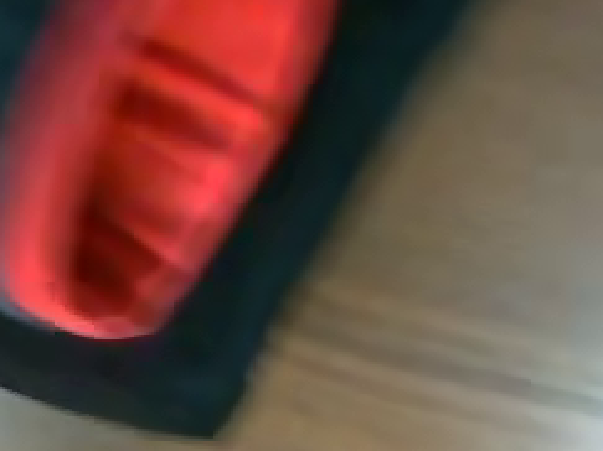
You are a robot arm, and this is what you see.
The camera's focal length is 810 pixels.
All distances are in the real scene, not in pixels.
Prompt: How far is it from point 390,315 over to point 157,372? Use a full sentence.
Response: Point 157,372 lies at a distance from point 390,315 of about 0.065 metres.

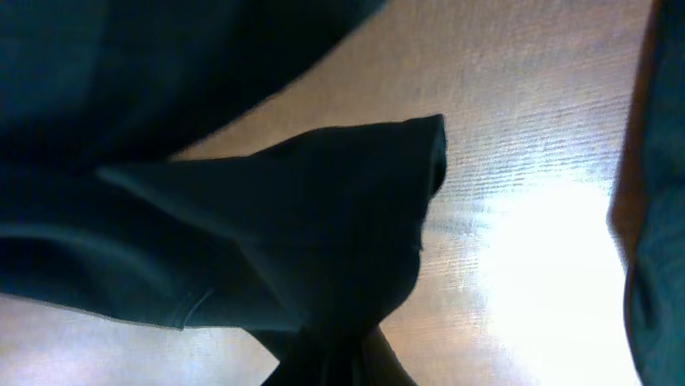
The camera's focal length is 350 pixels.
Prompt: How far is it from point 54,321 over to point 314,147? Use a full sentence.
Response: Point 314,147 lies at a distance from point 54,321 of about 0.287 metres.

